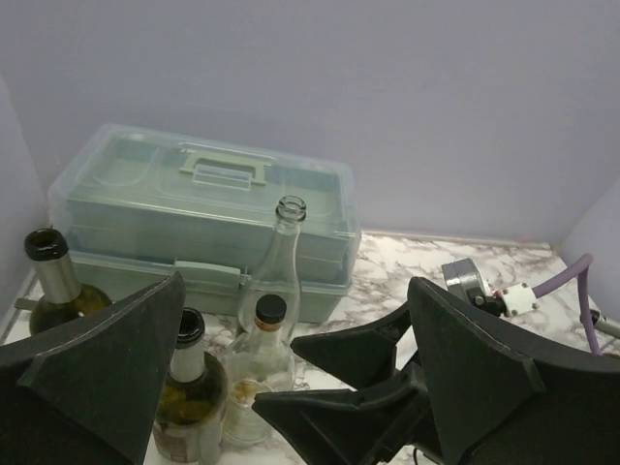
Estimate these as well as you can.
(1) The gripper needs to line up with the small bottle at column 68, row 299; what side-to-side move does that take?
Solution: 0.217 meters to the left.
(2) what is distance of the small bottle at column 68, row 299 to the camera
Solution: Around 0.343 meters.
